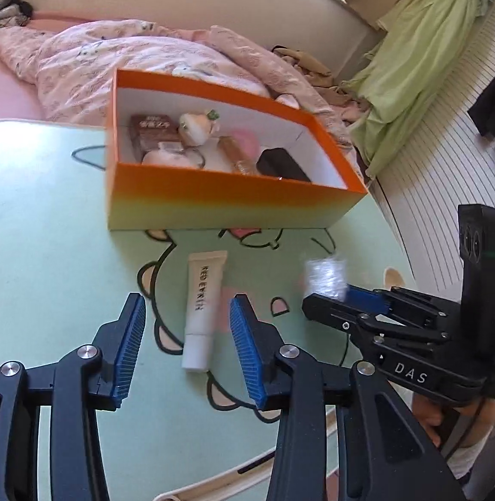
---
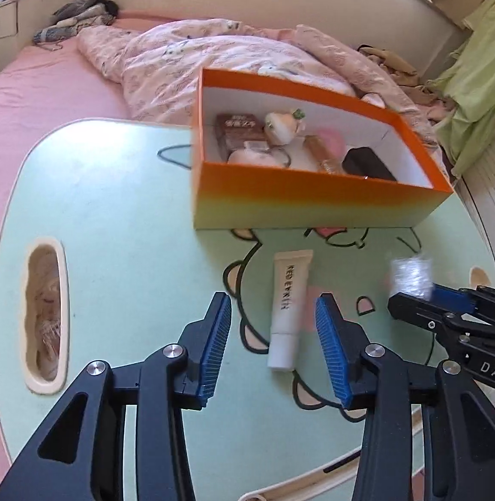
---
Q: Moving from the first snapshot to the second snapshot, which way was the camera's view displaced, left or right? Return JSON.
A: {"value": "left"}
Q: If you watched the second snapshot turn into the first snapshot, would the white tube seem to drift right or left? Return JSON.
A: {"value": "left"}
